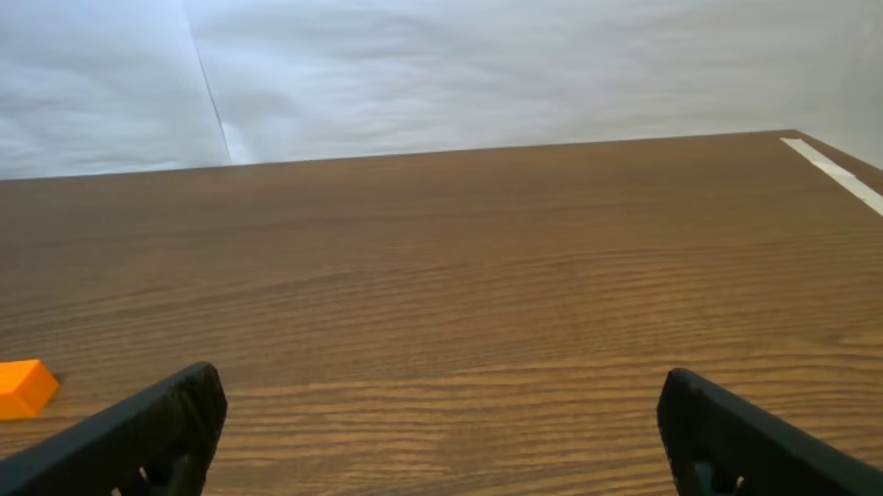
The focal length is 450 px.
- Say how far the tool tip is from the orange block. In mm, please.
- about 327 mm
